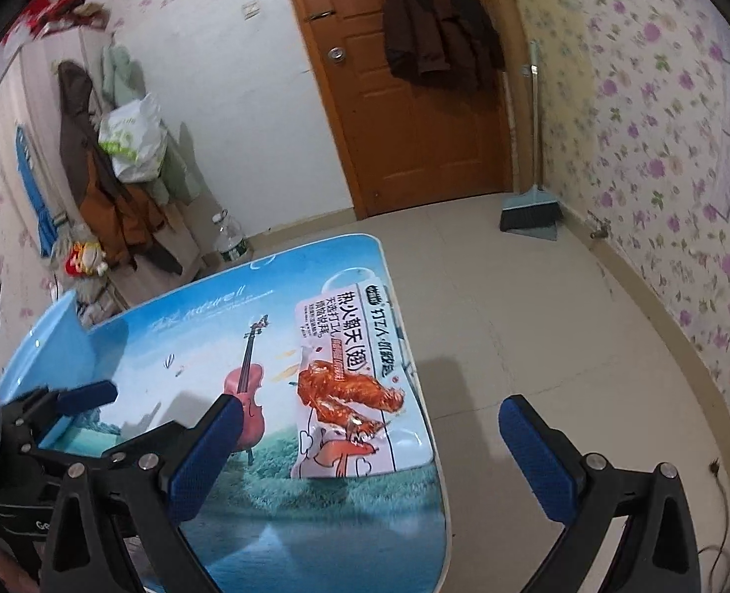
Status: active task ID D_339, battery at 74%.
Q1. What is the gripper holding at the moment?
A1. The gripper isn't holding anything; its jaws are open and empty.

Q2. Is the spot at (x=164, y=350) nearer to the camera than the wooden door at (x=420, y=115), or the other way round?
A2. spot at (x=164, y=350)

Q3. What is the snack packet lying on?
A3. A table with a printed top

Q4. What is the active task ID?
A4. The active task ID is D_339.

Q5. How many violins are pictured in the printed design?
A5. There is one violin pictured.

